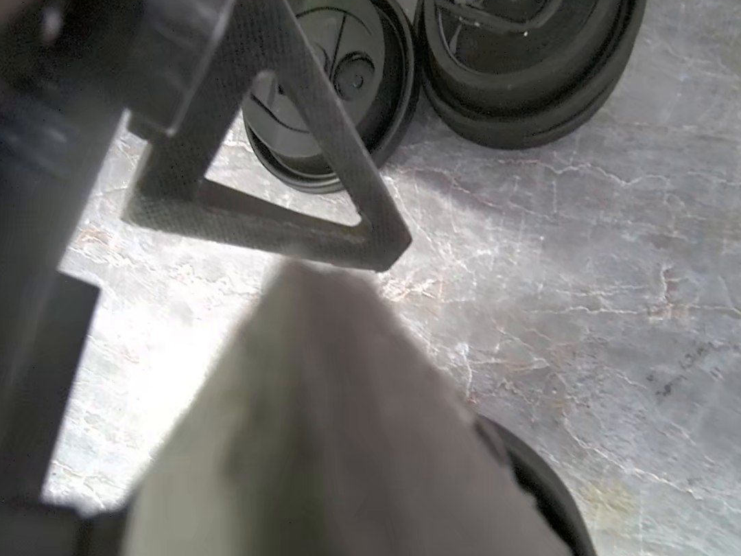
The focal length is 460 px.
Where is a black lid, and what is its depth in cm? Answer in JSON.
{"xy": [530, 16], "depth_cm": 17.6}
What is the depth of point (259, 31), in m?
0.100
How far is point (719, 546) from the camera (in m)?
0.189
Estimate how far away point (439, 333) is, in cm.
21.6
